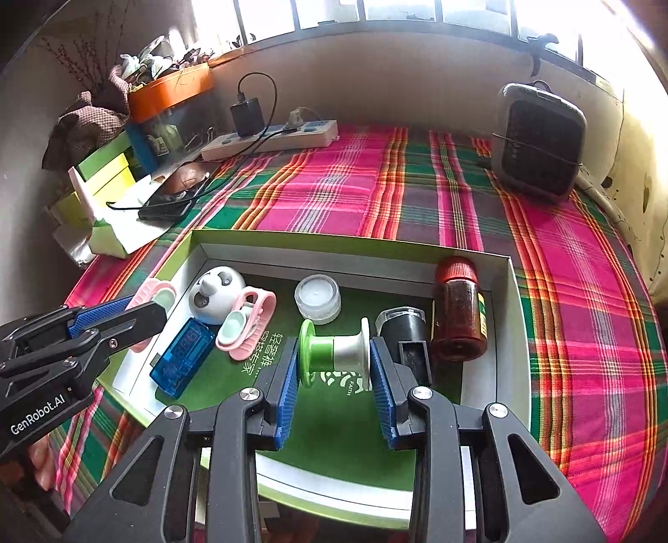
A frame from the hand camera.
If the blue USB meter were nudged slightly to the right in the image, would the gap between it and the black stamp in the photo shrink? Answer in JSON. Answer: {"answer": "yes"}
Is the blue USB meter lost if only the right half of the frame is kept? Answer in JSON. Answer: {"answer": "yes"}
A guess about which side of the brown bottle at (459, 318) the green-and-white spool is on turned out correct. Which side was guessed, left or right? Answer in JSON. Answer: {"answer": "left"}
Taking x to grow rightward, would the offset dx = x_centre - x_object for the brown bottle at (459, 318) be positive or negative? Answer in JSON. Answer: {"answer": "negative"}
